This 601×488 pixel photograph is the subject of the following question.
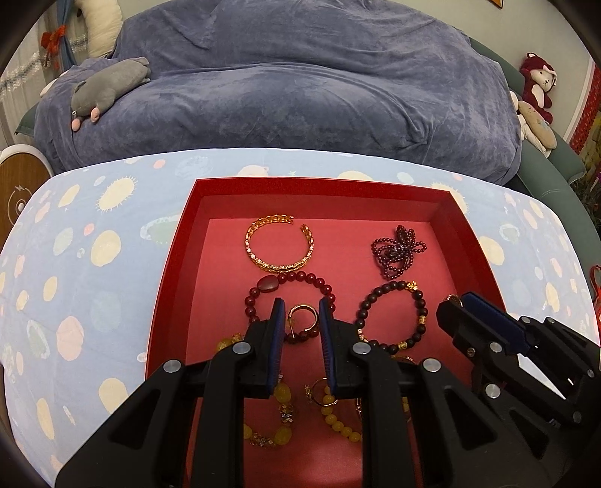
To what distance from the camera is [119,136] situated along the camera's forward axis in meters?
0.548

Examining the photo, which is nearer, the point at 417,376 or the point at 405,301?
the point at 417,376

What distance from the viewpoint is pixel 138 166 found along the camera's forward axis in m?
0.264

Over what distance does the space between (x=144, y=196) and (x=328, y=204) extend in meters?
0.215

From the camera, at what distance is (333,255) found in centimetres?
19.7

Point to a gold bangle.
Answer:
[280,244]

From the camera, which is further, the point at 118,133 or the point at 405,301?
the point at 118,133

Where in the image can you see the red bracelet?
(298,276)

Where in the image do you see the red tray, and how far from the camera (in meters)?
(173, 270), 0.135 meters

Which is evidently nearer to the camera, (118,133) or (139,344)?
(139,344)

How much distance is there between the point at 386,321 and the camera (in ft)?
0.541

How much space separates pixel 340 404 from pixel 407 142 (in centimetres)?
78.0

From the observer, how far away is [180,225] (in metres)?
0.146

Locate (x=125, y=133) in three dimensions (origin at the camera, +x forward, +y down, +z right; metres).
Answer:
(0.549, -0.375, -0.597)

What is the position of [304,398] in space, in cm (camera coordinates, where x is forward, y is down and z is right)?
(12.9, 10.2, 0.2)

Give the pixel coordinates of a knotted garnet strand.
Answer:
(397, 249)

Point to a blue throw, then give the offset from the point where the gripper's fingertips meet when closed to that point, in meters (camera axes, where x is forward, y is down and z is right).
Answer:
[300,94], offset (0.457, -0.483, -0.001)

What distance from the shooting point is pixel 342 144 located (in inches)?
26.65

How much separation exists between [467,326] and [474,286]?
0.094 metres

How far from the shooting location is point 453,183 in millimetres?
290

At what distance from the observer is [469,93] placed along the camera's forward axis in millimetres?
677

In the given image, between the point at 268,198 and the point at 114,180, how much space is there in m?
0.254

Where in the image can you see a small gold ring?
[302,317]
